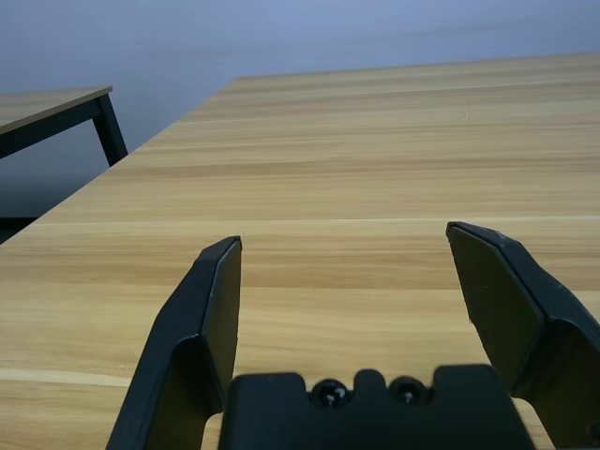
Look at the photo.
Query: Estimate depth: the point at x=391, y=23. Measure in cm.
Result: The depth is 70.5 cm.
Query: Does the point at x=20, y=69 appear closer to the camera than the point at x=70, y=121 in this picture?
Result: No.
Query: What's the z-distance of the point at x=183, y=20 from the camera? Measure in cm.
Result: Roughly 77.7 cm.
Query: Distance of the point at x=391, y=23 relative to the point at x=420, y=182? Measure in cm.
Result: It's about 51.7 cm.
